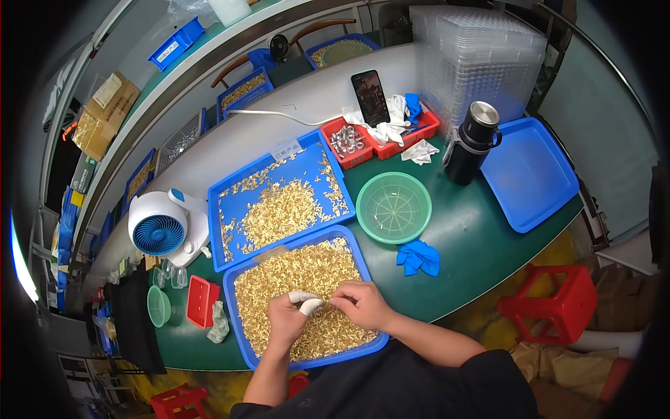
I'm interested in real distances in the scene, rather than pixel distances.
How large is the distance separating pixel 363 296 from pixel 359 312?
0.029 m

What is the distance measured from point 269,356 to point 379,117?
60.6 centimetres

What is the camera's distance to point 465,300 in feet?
1.275

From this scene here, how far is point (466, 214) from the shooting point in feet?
1.514

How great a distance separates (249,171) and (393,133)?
448 mm

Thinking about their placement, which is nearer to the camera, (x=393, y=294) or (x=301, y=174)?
(x=393, y=294)

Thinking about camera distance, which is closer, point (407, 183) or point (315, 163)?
point (407, 183)

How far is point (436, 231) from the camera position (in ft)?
1.537

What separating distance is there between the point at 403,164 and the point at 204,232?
0.622 meters

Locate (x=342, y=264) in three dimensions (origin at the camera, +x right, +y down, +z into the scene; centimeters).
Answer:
(0.4, 11.6, 47.0)

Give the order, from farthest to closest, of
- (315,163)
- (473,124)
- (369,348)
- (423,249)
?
(315,163), (423,249), (369,348), (473,124)

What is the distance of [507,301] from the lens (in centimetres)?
90.2

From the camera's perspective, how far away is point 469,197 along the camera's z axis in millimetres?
475

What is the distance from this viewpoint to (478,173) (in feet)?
1.488

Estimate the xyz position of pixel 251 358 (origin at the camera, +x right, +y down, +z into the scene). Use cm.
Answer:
(-23.1, 37.5, 42.3)

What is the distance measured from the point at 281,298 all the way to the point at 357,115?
0.482m

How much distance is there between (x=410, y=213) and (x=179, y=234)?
25.56 inches

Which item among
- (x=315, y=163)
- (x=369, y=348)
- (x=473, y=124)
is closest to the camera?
(x=473, y=124)

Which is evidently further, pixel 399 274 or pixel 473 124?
pixel 399 274

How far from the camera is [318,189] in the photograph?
0.562 m

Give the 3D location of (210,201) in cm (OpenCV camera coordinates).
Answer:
(-42.1, -3.8, 60.3)

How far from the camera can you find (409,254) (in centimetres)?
44.1

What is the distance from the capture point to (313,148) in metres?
0.609
